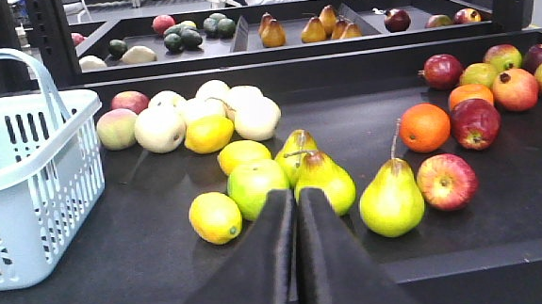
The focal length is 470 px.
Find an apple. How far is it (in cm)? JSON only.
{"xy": [448, 182], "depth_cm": 55.6}
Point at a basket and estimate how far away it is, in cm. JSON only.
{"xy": [47, 173], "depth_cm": 53.3}
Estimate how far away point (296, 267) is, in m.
0.120
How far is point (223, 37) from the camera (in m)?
1.643
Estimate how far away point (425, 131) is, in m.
0.700
